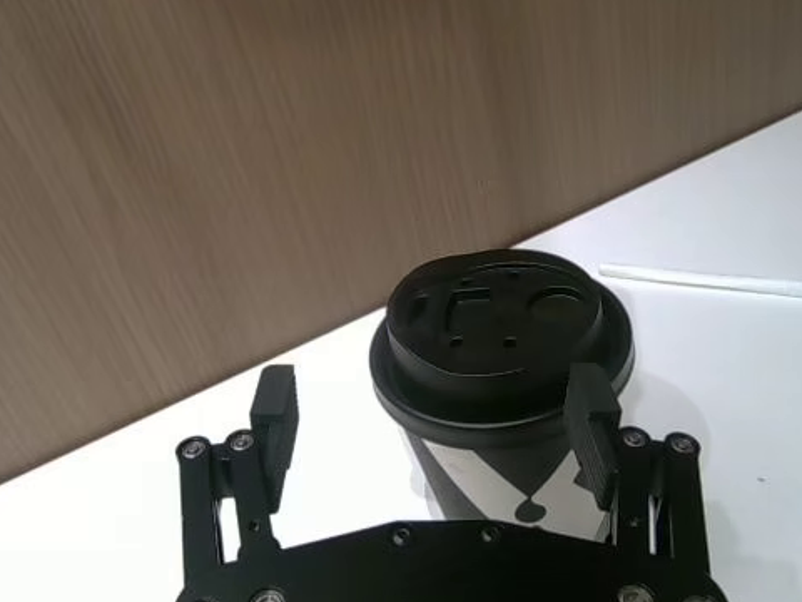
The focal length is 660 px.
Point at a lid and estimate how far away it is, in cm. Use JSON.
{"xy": [482, 335], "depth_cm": 19.3}
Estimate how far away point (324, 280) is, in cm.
40.3
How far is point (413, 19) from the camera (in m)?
0.362
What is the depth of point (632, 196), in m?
0.462
